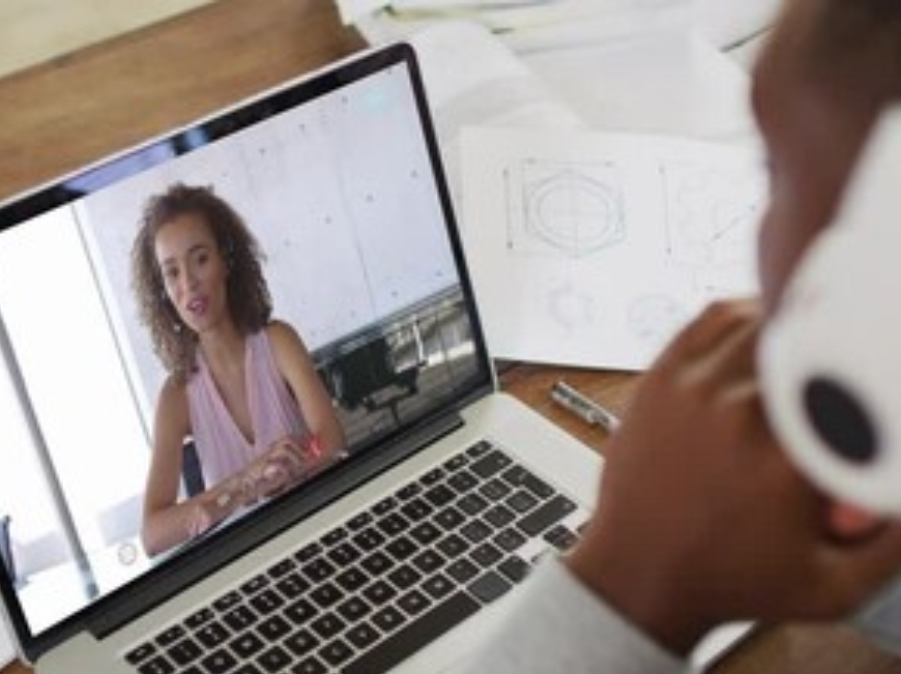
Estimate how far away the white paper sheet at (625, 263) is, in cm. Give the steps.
Edges: (452, 194), (765, 194)
Actual size ≈ 19.2 cm
Apparent size = 765 - 452 = 313 px
Focal length ≈ 1560 px
Distance from the camera = focal length · actual size / apparent size = 1560 · 19.2 / 313 = 95.7 cm
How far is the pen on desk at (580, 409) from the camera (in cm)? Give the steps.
Edges: (552, 386), (616, 428)
Actual size ≈ 4.3 cm
Apparent size = √((616 - 552)² + (428 - 386)²) = 77 px
Distance from the camera = focal length · actual size / apparent size = 1560 · 4.3 / 77 = 87.1 cm
